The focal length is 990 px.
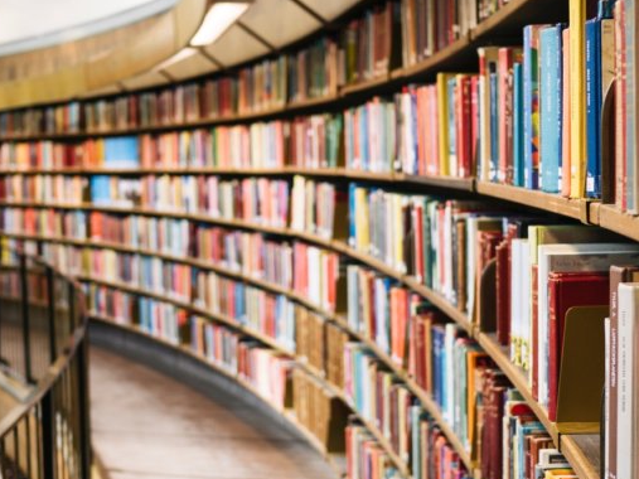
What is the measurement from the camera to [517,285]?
2.03 metres

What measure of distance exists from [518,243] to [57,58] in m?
8.47

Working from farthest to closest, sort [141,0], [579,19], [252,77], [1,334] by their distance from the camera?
[141,0] > [1,334] > [252,77] > [579,19]

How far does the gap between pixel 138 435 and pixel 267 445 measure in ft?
2.66

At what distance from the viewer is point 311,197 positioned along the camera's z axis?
4.70 meters

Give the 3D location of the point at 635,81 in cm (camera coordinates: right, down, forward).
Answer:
(41, -21, 129)

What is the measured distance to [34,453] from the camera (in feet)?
19.3

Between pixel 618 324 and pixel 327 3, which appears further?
pixel 327 3

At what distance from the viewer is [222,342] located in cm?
623

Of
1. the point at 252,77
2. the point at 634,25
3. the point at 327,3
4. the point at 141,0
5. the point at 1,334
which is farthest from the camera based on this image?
the point at 141,0

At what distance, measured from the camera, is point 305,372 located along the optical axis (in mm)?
4994

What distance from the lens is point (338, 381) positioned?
14.3 feet

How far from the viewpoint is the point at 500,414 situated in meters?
2.29

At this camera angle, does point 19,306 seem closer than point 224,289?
No

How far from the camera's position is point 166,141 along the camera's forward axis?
7076mm

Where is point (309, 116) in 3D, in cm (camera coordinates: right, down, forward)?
(-5, -61, 492)

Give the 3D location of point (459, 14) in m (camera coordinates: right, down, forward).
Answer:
(0.38, -0.60, 2.65)

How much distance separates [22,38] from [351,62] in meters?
7.39

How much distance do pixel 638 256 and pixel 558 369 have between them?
239mm

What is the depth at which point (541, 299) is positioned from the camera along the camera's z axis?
1.80 m

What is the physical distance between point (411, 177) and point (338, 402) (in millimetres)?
1655

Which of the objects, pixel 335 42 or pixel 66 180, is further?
pixel 66 180

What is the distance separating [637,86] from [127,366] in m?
6.78
